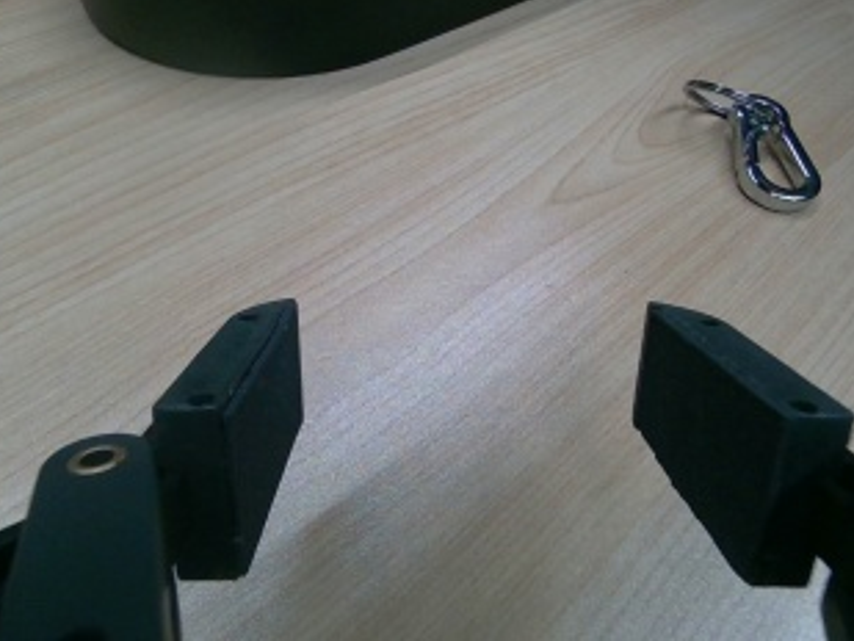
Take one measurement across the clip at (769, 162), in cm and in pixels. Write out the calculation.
Real size: about 4.6 cm
Opposite edges: (727, 85), (797, 211)
Size in pixels = sqrt((797 - 727)^2 + (211 - 85)^2) = 144 px
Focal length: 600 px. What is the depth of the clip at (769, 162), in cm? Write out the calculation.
Depth = focal length * real size / size in pixels = 600 * 4.6 / 144 = 19.2 cm
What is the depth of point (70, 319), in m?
0.143
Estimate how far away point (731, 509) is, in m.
0.074
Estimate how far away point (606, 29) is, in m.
0.245
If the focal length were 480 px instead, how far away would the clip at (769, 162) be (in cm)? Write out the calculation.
Depth = focal length * real size / size in pixels = 480 * 4.6 / 144 = 15.3 cm
